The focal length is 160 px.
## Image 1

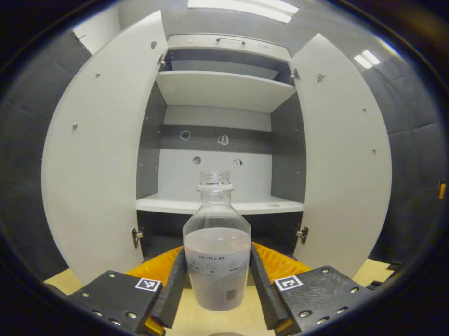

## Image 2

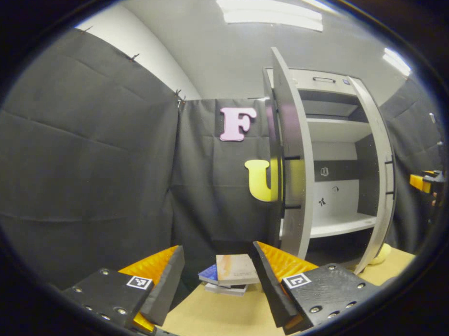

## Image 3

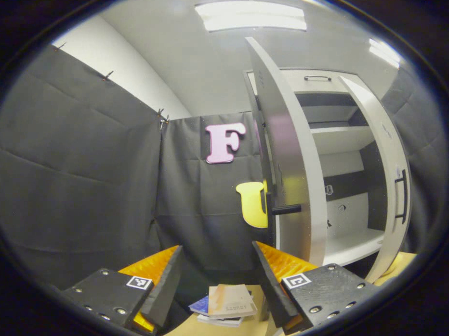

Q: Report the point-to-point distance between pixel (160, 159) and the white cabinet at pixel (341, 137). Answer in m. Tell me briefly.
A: Approximately 1.086 m.
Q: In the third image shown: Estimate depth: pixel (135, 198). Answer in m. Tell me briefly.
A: Depth: 0.760 m.
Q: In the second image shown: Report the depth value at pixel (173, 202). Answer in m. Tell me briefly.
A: Around 1.023 m.
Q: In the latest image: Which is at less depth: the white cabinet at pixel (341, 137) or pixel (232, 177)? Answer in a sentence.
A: The white cabinet at pixel (341, 137) is closer.
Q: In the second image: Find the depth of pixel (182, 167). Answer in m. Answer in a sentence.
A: It's roughly 1.080 m from the lens.
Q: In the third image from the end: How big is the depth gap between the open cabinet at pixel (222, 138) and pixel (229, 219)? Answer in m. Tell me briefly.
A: Roughly 0.571 m farther from the camera.
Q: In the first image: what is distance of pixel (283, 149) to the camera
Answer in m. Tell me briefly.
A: Around 0.600 m.
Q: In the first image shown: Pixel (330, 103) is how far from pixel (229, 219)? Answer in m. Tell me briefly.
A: Close to 0.421 m.
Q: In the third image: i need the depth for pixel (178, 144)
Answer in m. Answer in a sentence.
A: It's about 1.105 m away.
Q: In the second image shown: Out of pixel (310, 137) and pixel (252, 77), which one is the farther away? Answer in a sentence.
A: I'd go with pixel (252, 77).
